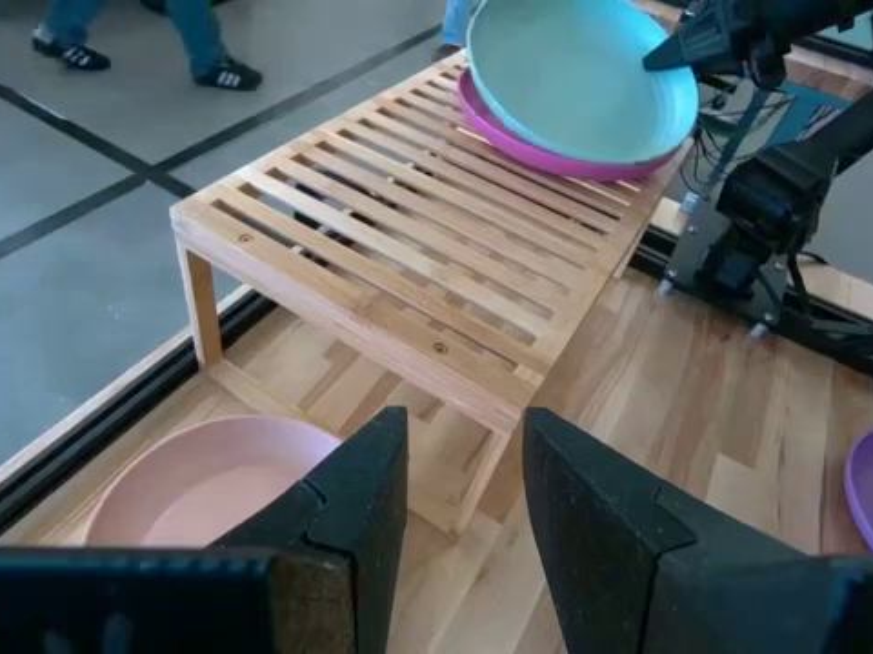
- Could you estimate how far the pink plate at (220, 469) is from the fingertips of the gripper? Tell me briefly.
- Around 368mm to the pink plate at (220, 469).
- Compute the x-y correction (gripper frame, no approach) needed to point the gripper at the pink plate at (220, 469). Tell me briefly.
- It's 158mm to the left and 187mm down.
